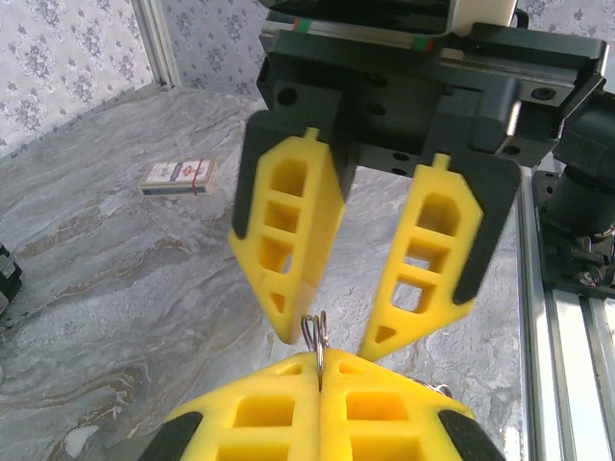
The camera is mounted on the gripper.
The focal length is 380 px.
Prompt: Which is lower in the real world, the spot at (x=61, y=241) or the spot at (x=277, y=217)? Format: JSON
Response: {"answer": "spot at (x=61, y=241)"}

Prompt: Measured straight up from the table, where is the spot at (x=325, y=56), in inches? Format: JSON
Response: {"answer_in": 9.7}

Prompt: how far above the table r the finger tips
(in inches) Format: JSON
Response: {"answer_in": 7.5}

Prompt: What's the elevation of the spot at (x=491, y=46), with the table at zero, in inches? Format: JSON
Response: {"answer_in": 9.8}

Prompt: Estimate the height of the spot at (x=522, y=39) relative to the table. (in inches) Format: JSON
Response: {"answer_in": 9.8}

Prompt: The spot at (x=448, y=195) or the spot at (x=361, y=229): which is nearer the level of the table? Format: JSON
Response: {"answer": "spot at (x=361, y=229)"}

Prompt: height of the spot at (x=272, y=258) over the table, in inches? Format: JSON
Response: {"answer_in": 7.5}

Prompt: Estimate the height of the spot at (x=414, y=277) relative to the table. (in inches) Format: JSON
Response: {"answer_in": 7.9}

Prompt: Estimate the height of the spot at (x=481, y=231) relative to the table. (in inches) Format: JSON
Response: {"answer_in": 8.4}

